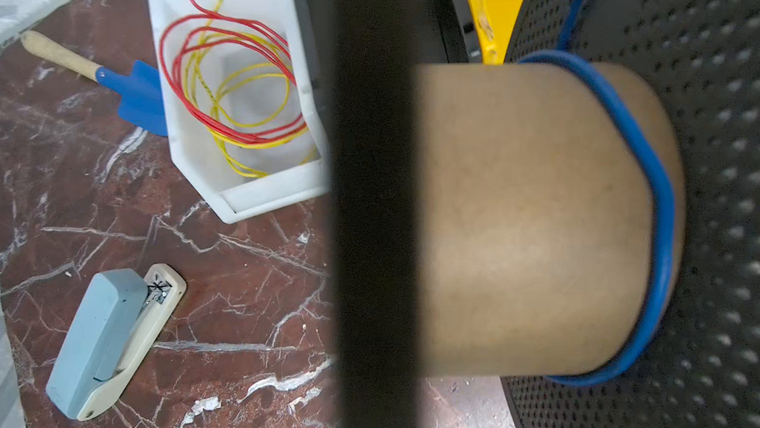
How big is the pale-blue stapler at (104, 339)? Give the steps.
True size: about 13.8 cm
Edges: (60, 410), (143, 278)
Size in pixels = sqrt((143 - 60)^2 + (410 - 278)^2) = 156 px
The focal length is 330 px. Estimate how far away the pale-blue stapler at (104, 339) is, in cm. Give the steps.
Distance = focal length * true size / size in pixels = 330 * 13.8 / 156 = 29.2 cm
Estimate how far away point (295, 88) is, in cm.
32.2
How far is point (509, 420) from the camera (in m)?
0.277
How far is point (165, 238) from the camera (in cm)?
34.7
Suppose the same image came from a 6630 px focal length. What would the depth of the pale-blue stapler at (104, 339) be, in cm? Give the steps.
Distance = focal length * true size / size in pixels = 6630 * 13.8 / 156 = 586.5 cm
